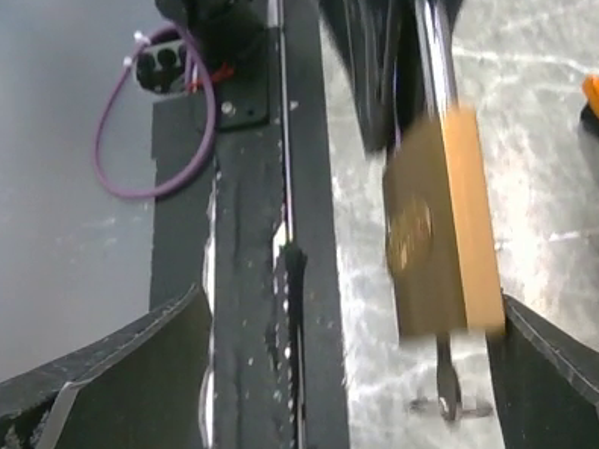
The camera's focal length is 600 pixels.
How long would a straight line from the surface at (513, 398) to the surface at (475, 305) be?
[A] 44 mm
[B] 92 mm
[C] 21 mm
[C]
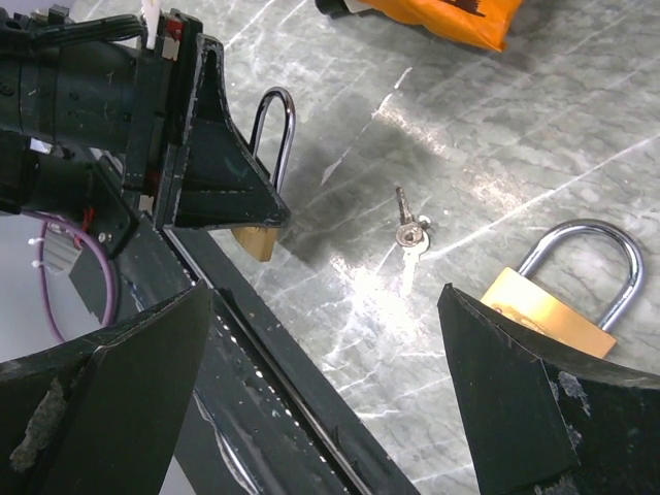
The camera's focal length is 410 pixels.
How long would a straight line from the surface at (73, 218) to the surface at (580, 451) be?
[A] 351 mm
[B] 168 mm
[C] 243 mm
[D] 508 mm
[D]
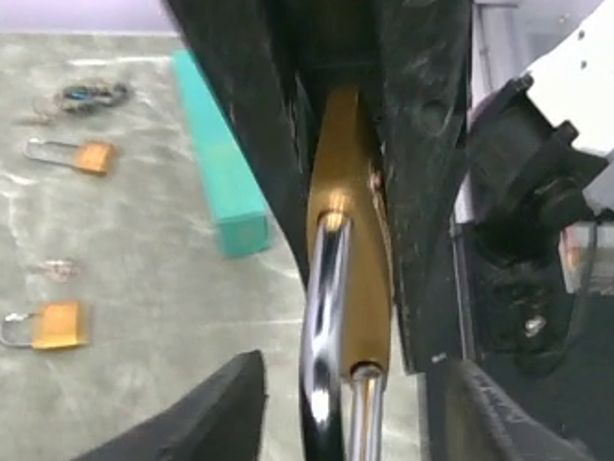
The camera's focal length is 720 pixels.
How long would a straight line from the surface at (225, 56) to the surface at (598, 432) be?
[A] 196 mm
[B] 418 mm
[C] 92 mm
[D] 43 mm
[B]
